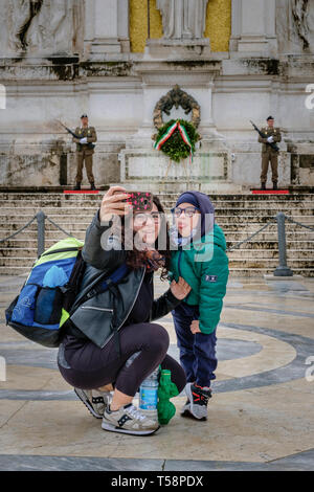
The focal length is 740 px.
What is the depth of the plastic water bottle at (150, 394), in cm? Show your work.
Endpoints: (158, 367), (156, 419)
Real size ≈ 27.8 cm
Apparent size = √((158 − 156)² + (419 − 367)²) = 52 px
Depth = focal length × real size / apparent size = 740 × 27.8 / 52 = 395.6 cm
